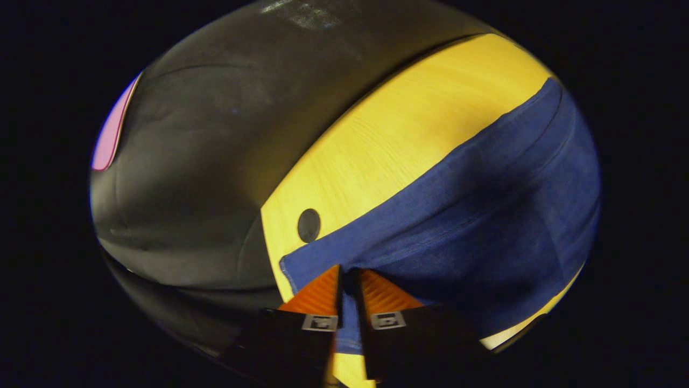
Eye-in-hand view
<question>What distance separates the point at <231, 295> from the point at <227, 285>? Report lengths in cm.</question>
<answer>My estimate is 4.3 centimeters.</answer>
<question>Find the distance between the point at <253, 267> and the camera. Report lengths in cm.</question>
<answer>Looks like 46.5 centimeters.</answer>
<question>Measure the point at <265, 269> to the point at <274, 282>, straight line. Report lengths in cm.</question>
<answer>8.8 centimeters</answer>
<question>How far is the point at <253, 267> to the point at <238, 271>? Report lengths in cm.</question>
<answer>Around 5.9 centimeters, point to point.</answer>
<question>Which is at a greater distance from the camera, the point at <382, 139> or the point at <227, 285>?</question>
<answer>The point at <227, 285>, it's more distant.</answer>
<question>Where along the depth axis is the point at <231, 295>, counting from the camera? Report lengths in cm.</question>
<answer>Roughly 40.7 centimeters.</answer>
